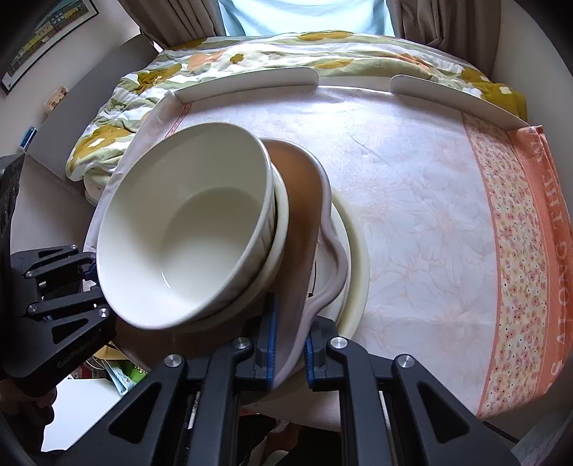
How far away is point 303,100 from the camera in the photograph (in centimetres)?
25.2

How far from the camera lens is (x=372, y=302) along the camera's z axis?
158 millimetres

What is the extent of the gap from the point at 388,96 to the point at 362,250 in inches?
9.59

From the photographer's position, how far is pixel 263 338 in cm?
8.0

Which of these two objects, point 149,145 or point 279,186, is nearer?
point 279,186

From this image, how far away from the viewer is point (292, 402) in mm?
142

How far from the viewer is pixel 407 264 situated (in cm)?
16.2

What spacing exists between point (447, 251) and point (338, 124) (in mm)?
182

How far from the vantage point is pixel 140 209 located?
0.123 metres

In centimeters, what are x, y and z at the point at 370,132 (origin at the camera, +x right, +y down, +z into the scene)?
(9.5, -12.7, 21.5)

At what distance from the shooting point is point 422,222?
171mm

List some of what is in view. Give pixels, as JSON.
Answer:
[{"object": "brown plate", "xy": [304, 222]}]

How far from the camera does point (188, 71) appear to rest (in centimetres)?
73.7

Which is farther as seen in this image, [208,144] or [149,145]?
[149,145]

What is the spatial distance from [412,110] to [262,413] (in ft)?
1.230

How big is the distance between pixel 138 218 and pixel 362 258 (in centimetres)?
15.2

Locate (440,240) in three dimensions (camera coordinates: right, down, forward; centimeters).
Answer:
(13.7, -0.4, 16.2)

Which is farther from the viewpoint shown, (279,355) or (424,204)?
(424,204)
